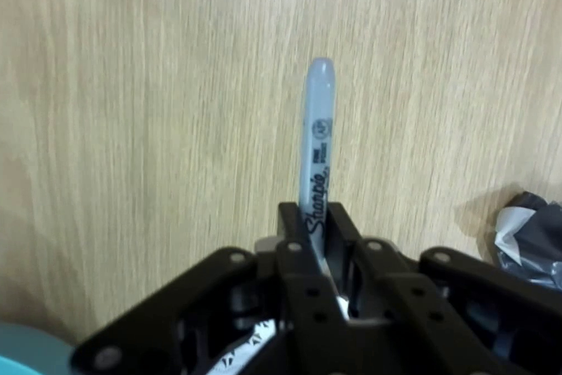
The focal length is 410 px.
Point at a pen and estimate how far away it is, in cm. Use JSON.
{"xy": [319, 88], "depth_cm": 15.8}
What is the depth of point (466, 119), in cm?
26.1
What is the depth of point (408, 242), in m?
0.280
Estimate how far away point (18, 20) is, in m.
0.234
